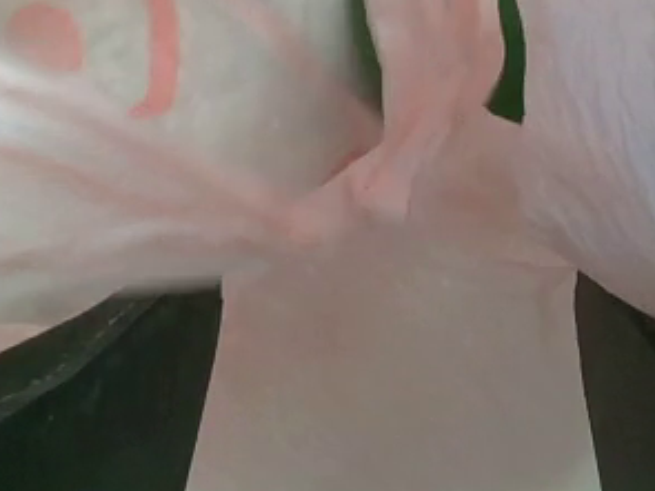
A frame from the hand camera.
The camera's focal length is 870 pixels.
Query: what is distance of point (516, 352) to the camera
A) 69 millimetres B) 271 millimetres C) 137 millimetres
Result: B
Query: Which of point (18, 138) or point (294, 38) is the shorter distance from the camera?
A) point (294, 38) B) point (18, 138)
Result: B
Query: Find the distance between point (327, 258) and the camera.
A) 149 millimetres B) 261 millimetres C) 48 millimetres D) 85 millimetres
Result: B
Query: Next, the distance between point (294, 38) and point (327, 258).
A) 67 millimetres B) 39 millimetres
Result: A
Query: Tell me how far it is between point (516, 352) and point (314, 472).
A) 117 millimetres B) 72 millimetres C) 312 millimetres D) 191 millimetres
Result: B
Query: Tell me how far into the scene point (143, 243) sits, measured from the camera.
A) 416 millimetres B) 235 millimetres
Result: B
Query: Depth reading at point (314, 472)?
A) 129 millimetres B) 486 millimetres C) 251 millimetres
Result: C
